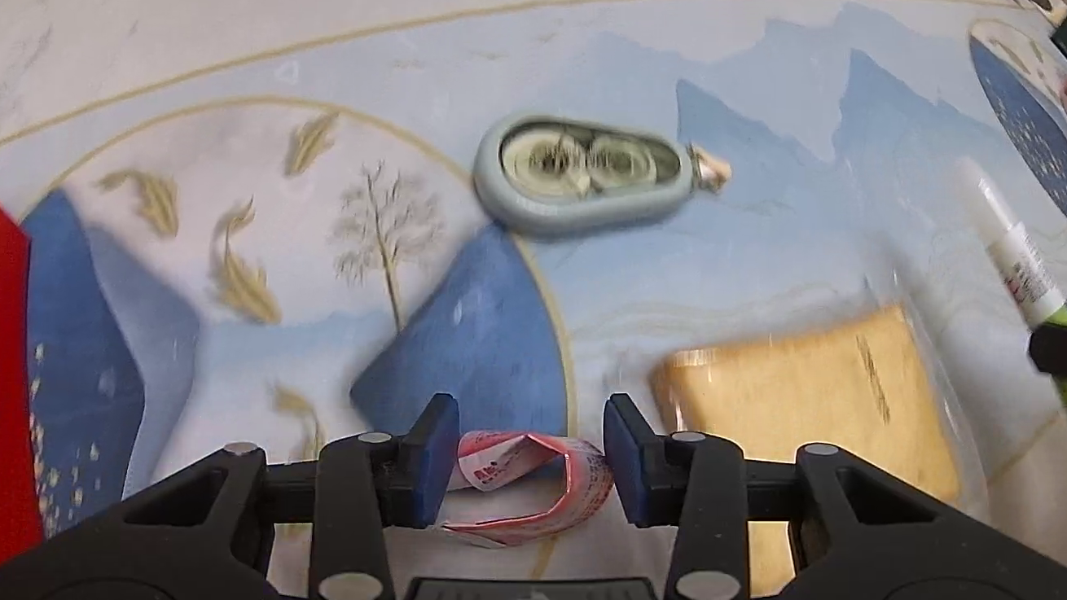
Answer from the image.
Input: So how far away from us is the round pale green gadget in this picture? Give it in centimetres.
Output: 21.7
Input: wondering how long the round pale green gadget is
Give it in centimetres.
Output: 7.9
